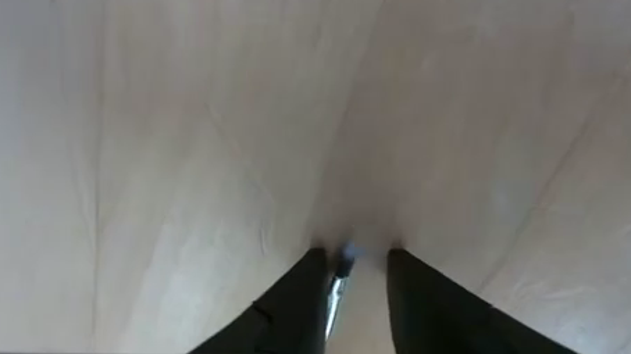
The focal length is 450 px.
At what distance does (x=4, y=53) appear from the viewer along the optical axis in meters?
0.078

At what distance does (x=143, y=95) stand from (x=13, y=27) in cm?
2.3

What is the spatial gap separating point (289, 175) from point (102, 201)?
1.58 inches

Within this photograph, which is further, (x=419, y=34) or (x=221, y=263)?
(x=221, y=263)

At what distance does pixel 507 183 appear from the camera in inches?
3.47

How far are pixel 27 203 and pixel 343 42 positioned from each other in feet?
0.242

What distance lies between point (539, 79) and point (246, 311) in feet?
0.206

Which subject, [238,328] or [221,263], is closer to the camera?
[238,328]

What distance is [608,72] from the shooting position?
3.01 inches

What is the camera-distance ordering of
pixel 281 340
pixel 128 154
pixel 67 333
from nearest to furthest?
pixel 281 340, pixel 128 154, pixel 67 333

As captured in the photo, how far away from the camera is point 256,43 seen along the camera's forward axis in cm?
7.6

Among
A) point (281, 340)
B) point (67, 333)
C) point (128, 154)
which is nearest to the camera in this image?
point (281, 340)

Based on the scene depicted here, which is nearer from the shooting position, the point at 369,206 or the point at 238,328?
the point at 238,328

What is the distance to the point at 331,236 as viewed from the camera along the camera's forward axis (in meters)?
0.096

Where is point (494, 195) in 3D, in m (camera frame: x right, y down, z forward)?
(0.036, 0.004, 0.090)

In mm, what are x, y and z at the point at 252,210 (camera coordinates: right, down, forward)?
(-13, 7, 93)

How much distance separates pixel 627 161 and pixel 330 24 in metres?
0.062

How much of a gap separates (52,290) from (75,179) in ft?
0.115

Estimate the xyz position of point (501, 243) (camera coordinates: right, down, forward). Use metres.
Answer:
(0.040, 0.014, 0.096)

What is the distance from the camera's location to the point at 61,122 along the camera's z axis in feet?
0.276

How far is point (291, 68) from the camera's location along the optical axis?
0.078 m

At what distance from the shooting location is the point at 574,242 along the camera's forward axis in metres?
0.095

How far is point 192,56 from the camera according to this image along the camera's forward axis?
0.077m
